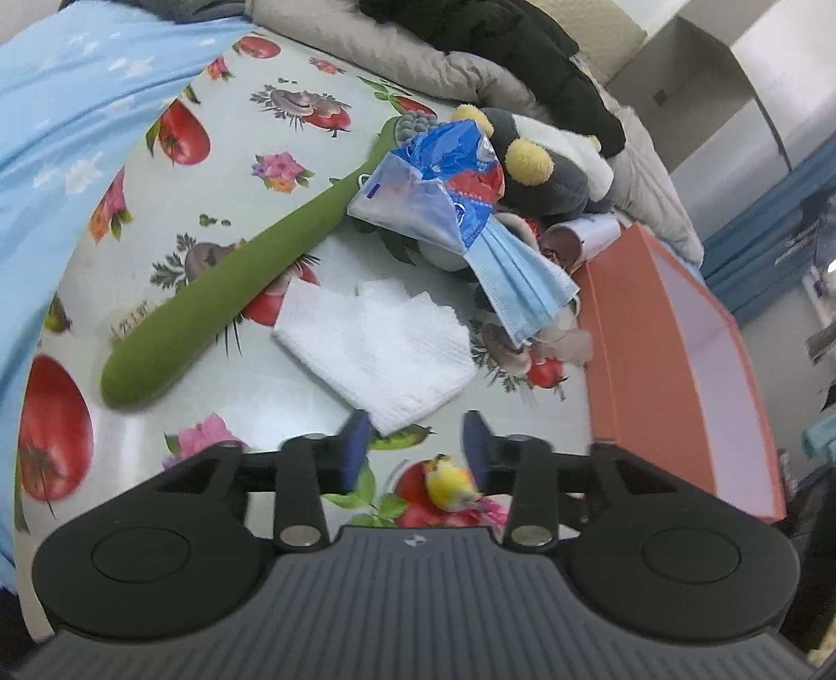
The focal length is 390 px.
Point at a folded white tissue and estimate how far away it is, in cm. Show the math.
Location: (376, 350)
Endpoints: (320, 286), (449, 399)
Apparent size = sqrt((449 - 320)^2 + (399 - 286)^2) = 171 px
Real size: about 12.5 cm
Depth = focal length * real size / apparent size = 390 * 12.5 / 171 = 28.5 cm
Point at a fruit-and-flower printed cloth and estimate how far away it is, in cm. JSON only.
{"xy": [293, 412], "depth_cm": 22.9}
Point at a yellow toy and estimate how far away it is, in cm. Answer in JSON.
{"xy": [449, 483], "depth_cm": 22.9}
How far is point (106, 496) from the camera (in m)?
0.14
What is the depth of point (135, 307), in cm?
18.3
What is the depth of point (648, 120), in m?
1.80
